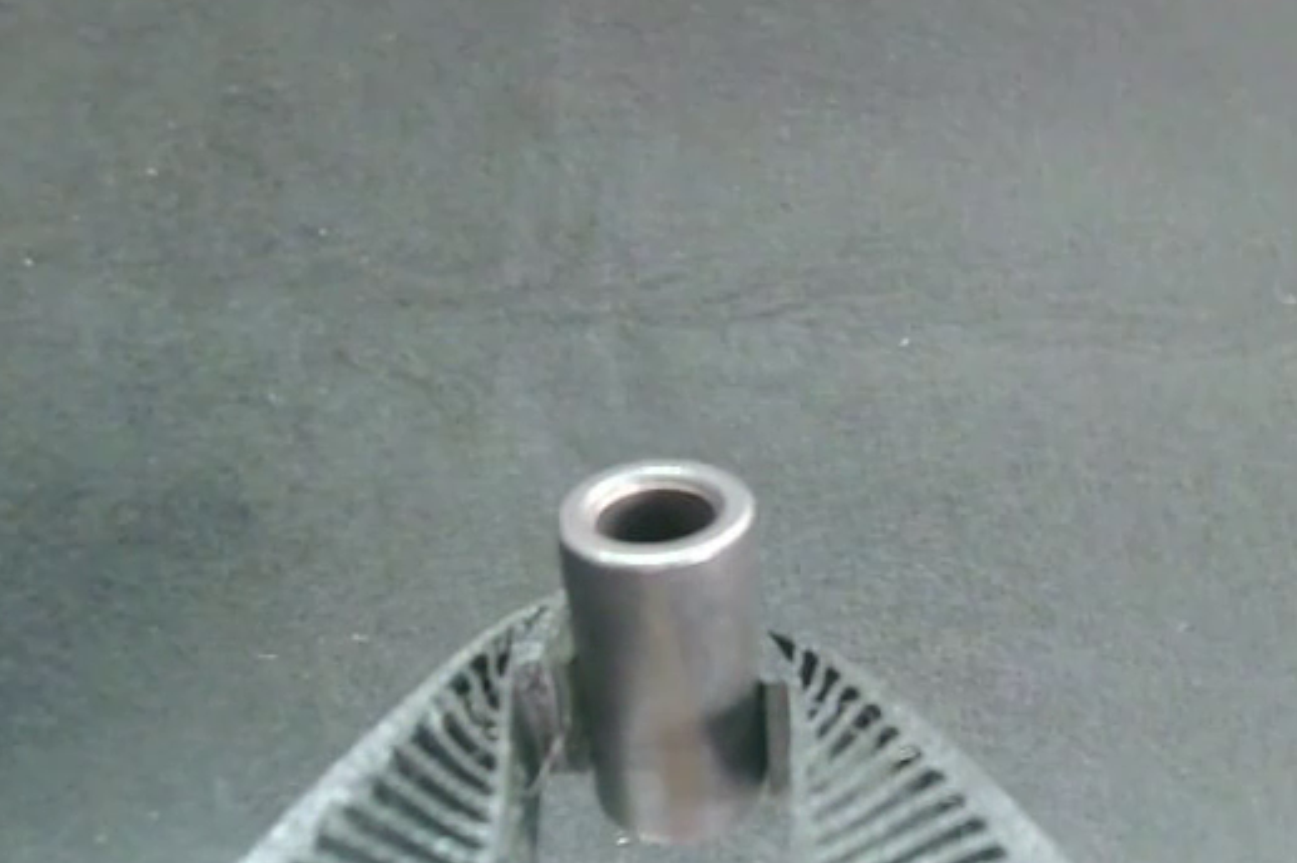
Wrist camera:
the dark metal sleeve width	2.0 centimetres
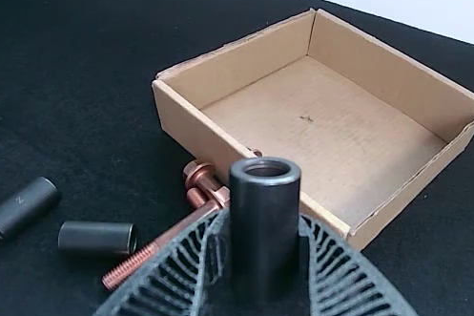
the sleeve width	1.8 centimetres
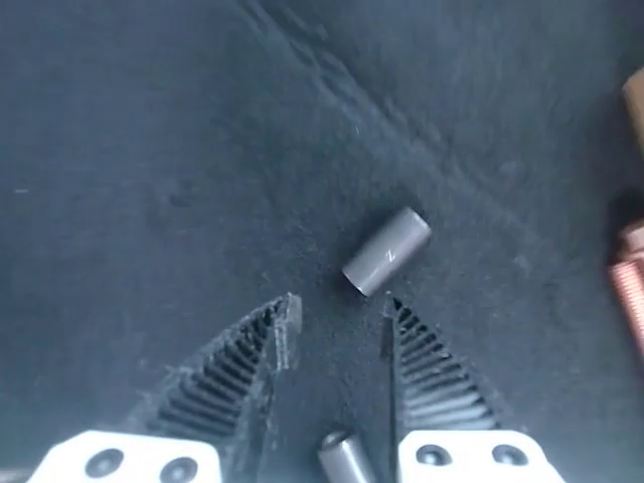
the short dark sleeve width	1.6 centimetres
